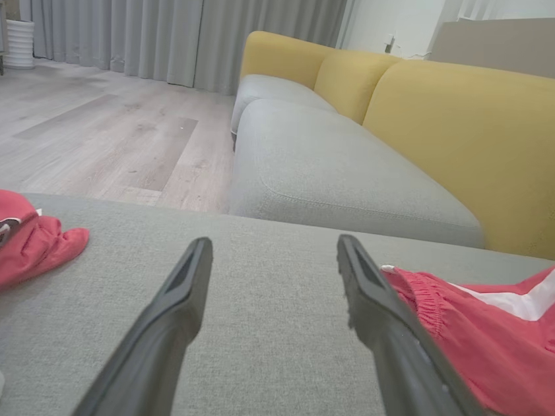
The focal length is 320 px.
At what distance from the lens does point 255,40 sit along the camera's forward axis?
2.67 metres

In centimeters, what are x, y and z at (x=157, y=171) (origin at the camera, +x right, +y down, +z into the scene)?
(-52.2, -16.0, 139.8)

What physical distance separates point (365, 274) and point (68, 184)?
50.85 inches

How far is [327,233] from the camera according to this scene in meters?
0.46

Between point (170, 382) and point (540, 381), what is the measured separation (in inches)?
11.47

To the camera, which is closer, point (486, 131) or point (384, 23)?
point (486, 131)

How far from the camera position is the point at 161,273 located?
11.73 inches

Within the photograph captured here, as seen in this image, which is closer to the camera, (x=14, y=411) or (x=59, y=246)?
(x=14, y=411)

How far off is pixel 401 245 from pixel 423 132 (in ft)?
2.67

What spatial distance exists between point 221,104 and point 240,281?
2.91 metres

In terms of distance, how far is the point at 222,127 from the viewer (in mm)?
2289

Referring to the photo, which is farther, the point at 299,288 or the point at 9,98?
the point at 9,98

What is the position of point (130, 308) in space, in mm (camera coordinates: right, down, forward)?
(-118, 81, 252)

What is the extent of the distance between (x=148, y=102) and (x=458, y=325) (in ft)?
8.71

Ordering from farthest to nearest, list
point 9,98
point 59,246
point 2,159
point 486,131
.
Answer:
point 9,98, point 2,159, point 486,131, point 59,246

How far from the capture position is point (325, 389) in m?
0.22

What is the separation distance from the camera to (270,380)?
0.728 feet

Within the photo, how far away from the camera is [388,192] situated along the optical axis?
72.9cm

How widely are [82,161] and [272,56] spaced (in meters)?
1.90

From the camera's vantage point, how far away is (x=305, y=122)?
1189 mm

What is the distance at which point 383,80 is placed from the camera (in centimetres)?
154.0

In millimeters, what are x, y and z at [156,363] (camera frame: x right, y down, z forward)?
(-24, 31, 62)

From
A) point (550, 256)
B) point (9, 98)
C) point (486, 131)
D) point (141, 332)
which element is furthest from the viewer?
point (9, 98)
